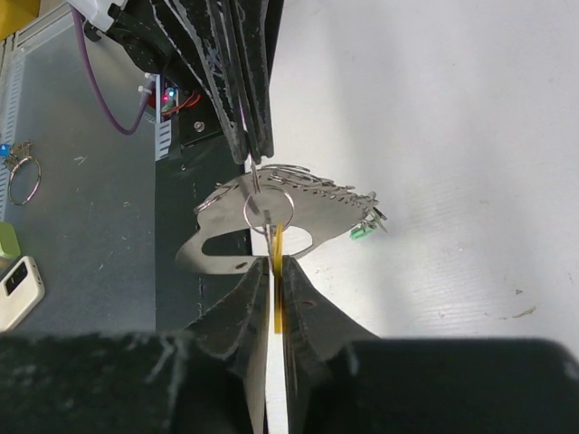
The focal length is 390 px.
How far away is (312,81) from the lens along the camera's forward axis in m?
0.45

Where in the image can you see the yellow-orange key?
[278, 294]

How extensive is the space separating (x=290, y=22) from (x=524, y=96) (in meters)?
0.28

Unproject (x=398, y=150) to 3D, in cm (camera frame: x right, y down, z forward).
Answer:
(10.5, -6.5, 38.3)

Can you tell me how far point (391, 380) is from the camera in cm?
3.4

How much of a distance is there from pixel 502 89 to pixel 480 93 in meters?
0.02

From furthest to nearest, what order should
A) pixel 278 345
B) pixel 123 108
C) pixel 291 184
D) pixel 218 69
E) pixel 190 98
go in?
pixel 123 108, pixel 190 98, pixel 278 345, pixel 291 184, pixel 218 69

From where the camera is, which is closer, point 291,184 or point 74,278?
point 291,184

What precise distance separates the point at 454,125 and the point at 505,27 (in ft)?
0.35

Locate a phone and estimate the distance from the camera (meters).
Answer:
(7,294), 0.567 meters

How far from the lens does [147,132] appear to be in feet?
1.79

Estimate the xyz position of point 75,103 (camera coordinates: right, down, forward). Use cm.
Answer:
(-35.9, -19.0, 64.0)

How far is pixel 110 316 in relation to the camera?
484 mm

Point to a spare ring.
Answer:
(21, 179)

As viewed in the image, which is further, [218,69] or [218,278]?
[218,278]

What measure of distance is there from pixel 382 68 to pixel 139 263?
366mm

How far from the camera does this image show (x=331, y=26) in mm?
458

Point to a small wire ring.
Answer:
[267,210]

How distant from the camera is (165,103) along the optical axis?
1.741 feet

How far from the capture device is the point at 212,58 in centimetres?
12.2

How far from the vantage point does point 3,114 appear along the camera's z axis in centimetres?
73.5
